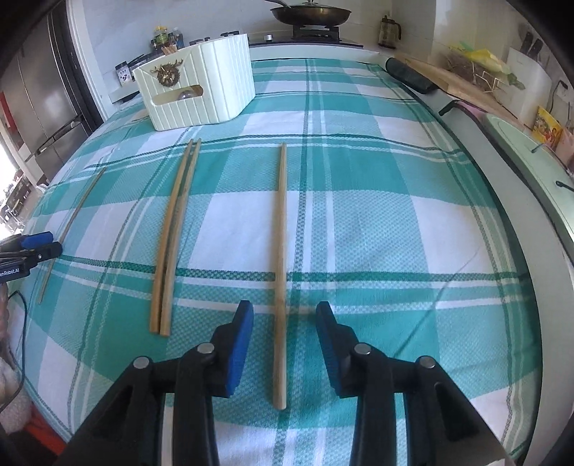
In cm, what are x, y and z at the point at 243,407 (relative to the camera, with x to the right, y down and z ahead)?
(-2.3, 9.0, 9.9)

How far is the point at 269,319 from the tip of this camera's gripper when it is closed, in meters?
0.012

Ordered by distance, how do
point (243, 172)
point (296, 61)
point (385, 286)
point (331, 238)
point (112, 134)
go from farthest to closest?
point (296, 61) → point (112, 134) → point (243, 172) → point (331, 238) → point (385, 286)

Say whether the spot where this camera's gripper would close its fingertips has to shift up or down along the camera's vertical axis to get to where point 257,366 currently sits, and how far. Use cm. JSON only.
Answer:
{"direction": "down", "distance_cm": 3.2}

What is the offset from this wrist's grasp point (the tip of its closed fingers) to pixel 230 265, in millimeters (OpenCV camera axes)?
(-38, -25, 21)

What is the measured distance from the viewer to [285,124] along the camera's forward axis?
249mm

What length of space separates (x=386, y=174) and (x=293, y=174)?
9.1 cm

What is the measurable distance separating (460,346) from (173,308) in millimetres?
201

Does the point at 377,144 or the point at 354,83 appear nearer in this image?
the point at 377,144

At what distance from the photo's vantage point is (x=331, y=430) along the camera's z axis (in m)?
0.088

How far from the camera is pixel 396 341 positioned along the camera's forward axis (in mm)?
113

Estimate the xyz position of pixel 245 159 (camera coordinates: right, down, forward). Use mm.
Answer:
(-40, -93, 215)

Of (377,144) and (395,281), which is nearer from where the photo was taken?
(395,281)

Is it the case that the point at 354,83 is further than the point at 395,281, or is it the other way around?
the point at 354,83

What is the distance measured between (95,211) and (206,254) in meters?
0.192

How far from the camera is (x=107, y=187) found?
8.82 inches

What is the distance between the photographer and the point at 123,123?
14.39 inches

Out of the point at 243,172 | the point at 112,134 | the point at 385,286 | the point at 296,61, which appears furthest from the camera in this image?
the point at 296,61

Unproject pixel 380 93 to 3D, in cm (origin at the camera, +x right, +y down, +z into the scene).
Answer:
(18.7, -30.1, 31.8)

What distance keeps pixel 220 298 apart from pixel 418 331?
0.430ft

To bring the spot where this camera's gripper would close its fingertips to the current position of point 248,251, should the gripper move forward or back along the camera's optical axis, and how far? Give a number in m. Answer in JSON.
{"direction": "forward", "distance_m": 0.026}

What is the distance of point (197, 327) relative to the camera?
5.02 inches

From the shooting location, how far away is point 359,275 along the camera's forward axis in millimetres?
139

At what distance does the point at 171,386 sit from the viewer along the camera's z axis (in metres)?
0.062

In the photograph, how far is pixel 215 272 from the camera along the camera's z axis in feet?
0.486

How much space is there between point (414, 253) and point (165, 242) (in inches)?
7.65

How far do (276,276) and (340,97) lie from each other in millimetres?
329
